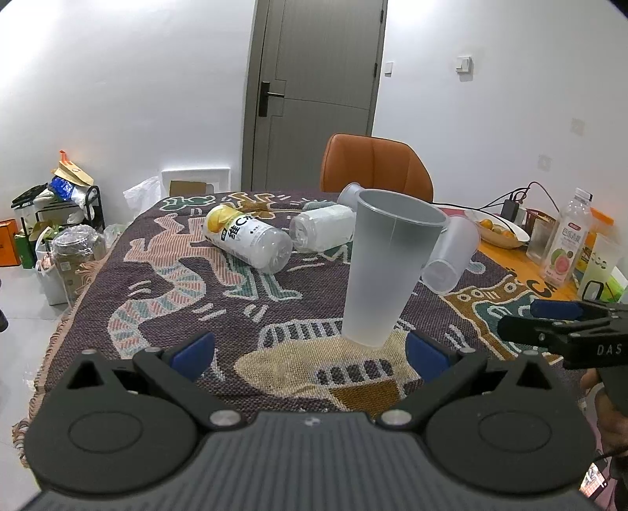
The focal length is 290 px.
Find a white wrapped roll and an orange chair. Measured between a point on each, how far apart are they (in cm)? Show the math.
White wrapped roll: pixel (324, 232), depth ≈ 43.1 cm
Orange chair: pixel (377, 166), depth ≈ 103.6 cm
Gap across the image ≈ 39.3 cm
Depth gap = 103.6 - 43.1 = 60.5 cm
Total distance = √(gap across the image² + depth gap²) = √(39.3² + 60.5²) = 72.1 cm
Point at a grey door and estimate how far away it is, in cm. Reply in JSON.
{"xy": [314, 90], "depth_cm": 164.2}
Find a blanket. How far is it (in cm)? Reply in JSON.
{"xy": [165, 315], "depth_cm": 29.4}
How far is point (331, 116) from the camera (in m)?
1.758
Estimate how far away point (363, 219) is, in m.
0.230
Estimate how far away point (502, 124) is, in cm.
88.6
